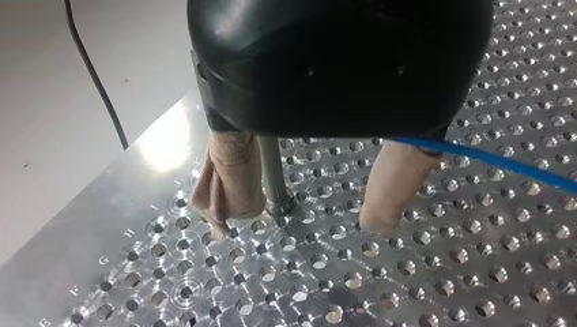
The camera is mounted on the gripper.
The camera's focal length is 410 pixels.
- deeper of the post at pixel x=270, y=169 and the spot at pixel x=366, y=145: the spot at pixel x=366, y=145
- the spot at pixel x=294, y=282 depth: 0.214m
- depth to the spot at pixel x=95, y=41: 1.513m
- the spot at pixel x=23, y=85 to the post at pixel x=270, y=169 straight line: 1.526m
- viewer distance to the spot at pixel x=470, y=138: 0.260m
